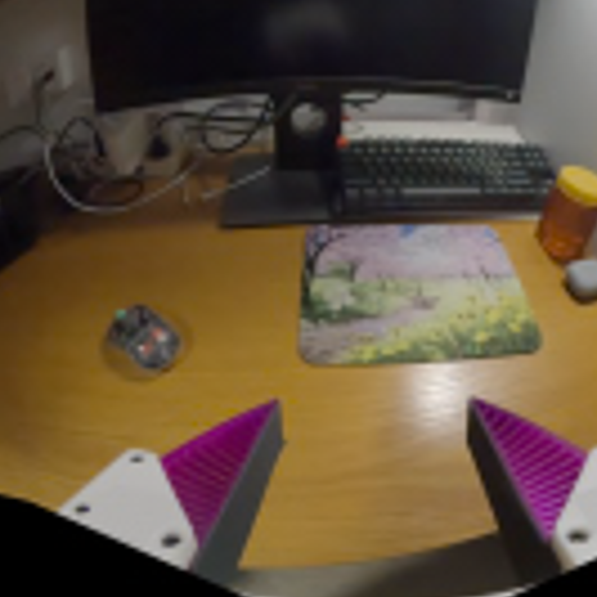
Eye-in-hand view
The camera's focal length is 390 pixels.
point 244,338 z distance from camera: 41 cm
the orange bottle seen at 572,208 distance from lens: 40 cm
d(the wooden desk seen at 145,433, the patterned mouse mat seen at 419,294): 33 cm
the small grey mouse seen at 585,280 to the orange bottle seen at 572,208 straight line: 10 cm
